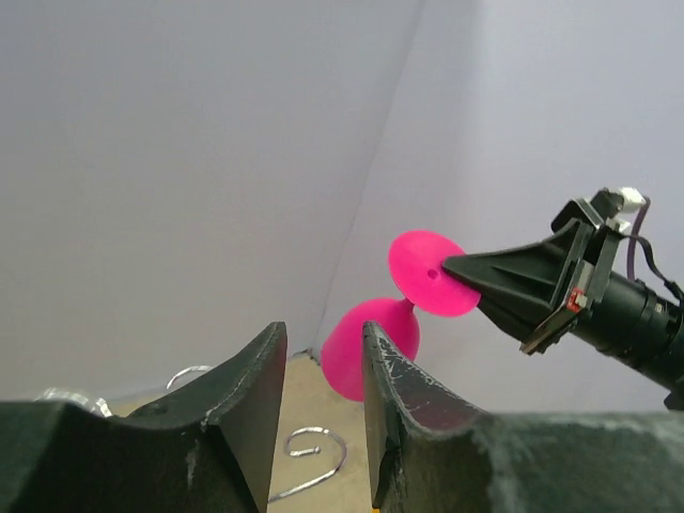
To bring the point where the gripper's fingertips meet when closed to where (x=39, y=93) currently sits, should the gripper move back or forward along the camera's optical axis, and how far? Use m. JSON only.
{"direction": "forward", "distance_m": 0.348}

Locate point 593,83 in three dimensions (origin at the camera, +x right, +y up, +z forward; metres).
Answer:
(0.397, 0.284, 0.662)

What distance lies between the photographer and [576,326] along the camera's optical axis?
301 millimetres

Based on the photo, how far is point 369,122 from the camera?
0.90 m

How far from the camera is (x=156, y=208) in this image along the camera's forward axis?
65.8 cm

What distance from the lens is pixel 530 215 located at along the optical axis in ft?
2.40

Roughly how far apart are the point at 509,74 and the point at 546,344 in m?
0.62

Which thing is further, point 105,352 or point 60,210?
point 105,352

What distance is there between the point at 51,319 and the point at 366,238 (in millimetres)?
626

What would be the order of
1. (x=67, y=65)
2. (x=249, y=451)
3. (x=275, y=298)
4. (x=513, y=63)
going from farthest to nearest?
(x=275, y=298), (x=513, y=63), (x=67, y=65), (x=249, y=451)

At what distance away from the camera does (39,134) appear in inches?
20.19

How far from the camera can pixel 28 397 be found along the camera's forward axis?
64.1 centimetres

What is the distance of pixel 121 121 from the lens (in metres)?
0.57

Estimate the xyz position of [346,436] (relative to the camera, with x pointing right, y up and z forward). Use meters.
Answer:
(-0.001, -0.351, 0.826)

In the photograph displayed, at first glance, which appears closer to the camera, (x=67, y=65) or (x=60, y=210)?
(x=67, y=65)

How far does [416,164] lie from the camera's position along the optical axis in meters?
0.89

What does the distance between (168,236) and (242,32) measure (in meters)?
0.34

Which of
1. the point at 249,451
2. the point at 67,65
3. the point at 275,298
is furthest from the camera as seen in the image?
the point at 275,298

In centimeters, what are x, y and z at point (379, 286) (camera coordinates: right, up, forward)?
(7.5, -6.1, 95.8)

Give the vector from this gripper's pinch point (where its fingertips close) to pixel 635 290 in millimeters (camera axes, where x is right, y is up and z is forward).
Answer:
(215, 3, 146)

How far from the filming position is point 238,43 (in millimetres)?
634

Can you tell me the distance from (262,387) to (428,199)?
2.643ft

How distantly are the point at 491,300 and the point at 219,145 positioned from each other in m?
0.54

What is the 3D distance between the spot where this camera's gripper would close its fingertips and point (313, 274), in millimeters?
845

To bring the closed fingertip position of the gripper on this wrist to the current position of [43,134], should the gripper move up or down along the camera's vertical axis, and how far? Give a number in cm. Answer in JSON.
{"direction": "up", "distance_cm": 18.3}

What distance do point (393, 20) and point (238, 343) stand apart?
746mm

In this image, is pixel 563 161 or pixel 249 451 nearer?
pixel 249 451
